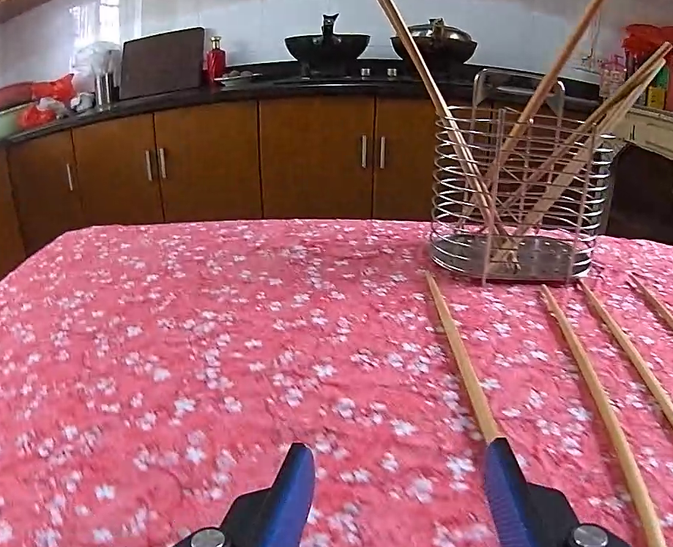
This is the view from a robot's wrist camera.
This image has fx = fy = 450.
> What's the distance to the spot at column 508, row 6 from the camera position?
Roughly 1.602 m
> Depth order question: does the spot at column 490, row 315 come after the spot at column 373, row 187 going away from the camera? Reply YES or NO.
NO
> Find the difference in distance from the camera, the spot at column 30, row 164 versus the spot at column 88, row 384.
Roughly 1.230 m
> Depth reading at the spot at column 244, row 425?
Roughly 0.203 m
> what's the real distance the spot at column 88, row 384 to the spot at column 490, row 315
Roughly 0.259 m
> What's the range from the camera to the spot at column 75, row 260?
Roughly 0.402 m
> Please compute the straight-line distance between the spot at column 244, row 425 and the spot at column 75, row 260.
Roughly 0.309 m
